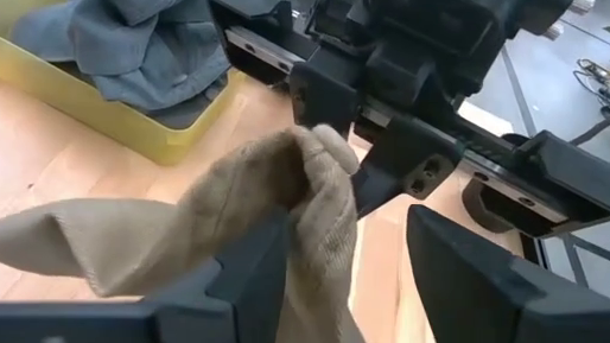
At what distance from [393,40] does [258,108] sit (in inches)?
14.90

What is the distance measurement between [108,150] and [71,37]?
0.415ft

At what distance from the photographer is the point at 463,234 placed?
84 millimetres

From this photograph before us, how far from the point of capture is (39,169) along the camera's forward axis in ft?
1.196

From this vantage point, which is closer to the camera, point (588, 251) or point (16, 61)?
point (16, 61)

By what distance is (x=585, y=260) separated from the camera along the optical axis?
211.6 cm

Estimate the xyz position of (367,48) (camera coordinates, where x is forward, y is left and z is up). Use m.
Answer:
(0.164, -0.027, 0.053)

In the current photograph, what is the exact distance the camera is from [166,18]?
39.4cm

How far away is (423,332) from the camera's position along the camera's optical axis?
41.4 centimetres

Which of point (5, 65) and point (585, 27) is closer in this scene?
point (5, 65)

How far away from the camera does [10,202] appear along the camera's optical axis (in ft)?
1.109

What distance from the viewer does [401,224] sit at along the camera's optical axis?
0.497 meters

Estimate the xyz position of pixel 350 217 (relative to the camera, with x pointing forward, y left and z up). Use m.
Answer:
(0.105, -0.012, -0.012)

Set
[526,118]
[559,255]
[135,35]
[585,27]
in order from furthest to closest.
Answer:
[585,27] → [526,118] → [559,255] → [135,35]

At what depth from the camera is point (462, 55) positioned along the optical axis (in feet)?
0.502

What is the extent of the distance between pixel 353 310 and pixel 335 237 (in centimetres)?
32.6

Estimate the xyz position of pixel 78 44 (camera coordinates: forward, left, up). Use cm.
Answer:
(31.3, 18.8, 10.5)

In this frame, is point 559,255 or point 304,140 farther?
point 559,255

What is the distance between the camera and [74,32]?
1.012 feet

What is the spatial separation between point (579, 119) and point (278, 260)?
3629 mm

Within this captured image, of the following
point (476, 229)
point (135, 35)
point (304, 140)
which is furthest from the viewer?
point (476, 229)

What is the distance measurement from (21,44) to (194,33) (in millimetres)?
168
